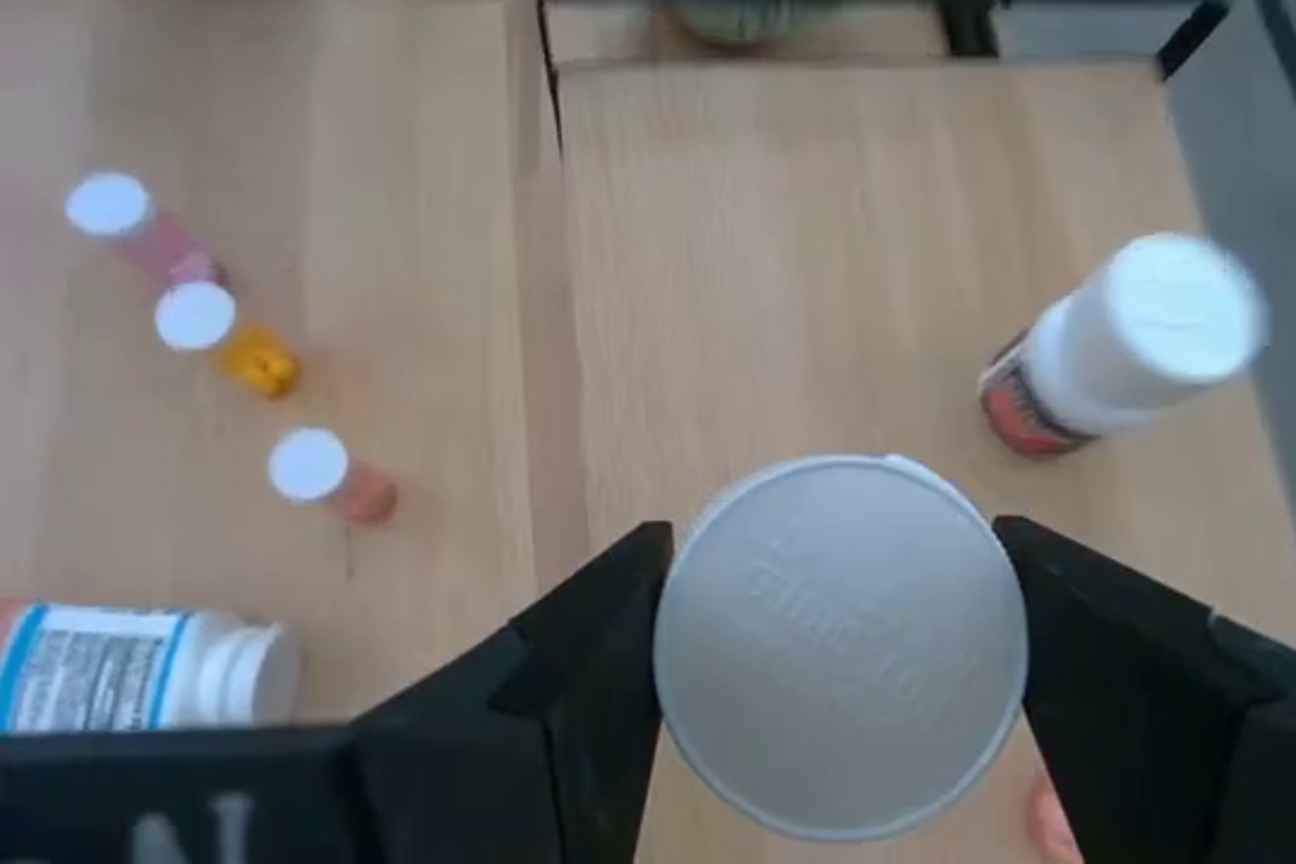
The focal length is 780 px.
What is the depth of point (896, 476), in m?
0.09
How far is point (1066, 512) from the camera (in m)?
0.21
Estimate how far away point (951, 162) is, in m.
0.24
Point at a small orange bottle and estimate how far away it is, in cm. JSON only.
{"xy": [198, 322], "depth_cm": 27.6}
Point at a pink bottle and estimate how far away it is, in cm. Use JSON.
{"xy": [111, 212], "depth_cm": 28.2}
